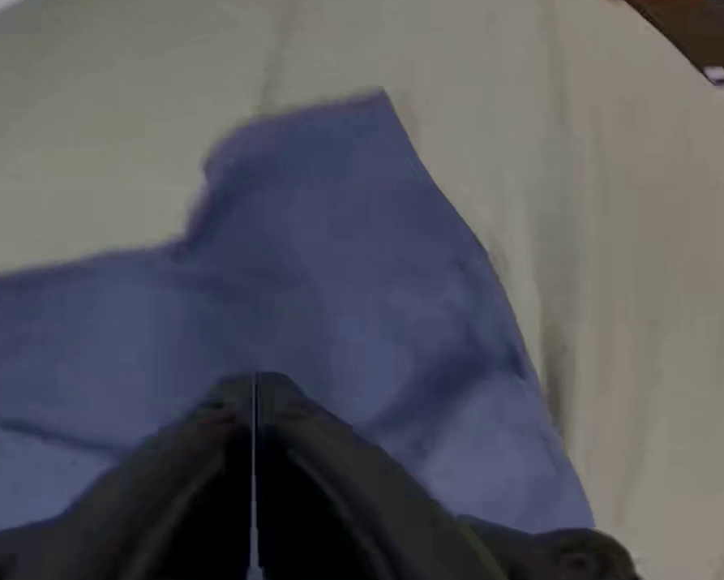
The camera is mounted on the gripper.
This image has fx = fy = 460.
Which object, the surface at (243, 226) or the surface at (602, 13), has more distance to the camera?
the surface at (602, 13)
distance from camera to the surface at (119, 328), in centimeters?
29.5 centimeters
What's the range from the camera to the surface at (623, 353), in centimeters?
26.2 centimeters
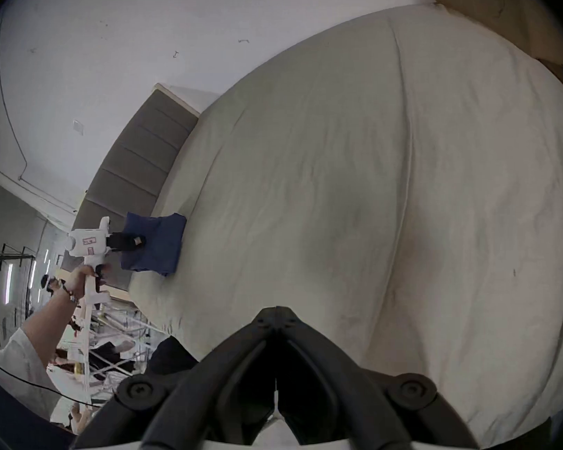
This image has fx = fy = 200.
Which object, the surface at (390, 242) or the surface at (273, 135), has more distance to the camera?
the surface at (273, 135)
distance from camera to the surface at (380, 110), in centimeters?
24.9 centimeters
What's the range from the camera to the surface at (388, 315), in centimeters?
15.6 centimeters
